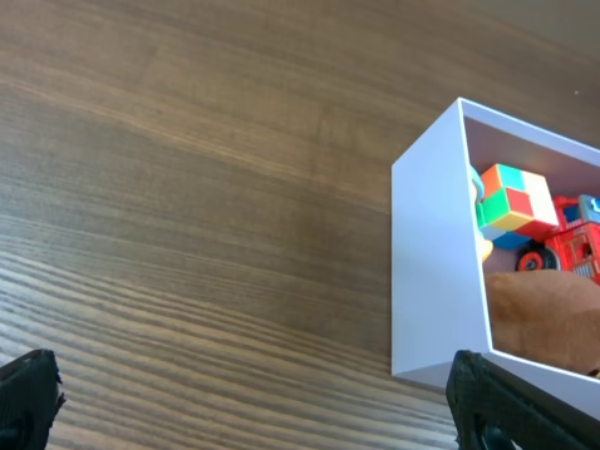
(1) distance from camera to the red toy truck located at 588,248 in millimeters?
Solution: 319 millimetres.
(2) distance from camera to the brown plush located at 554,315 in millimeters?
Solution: 259 millimetres.
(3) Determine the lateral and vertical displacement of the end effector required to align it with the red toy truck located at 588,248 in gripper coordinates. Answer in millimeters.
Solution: Aligning the claw with the red toy truck located at 588,248 in the tool frame takes 263 millimetres right and 84 millimetres down.
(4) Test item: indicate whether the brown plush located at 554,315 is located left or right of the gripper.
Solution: Right!
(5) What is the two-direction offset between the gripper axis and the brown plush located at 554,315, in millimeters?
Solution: To line the gripper up with the brown plush located at 554,315 in its own frame, it should move 192 millimetres right and 93 millimetres down.
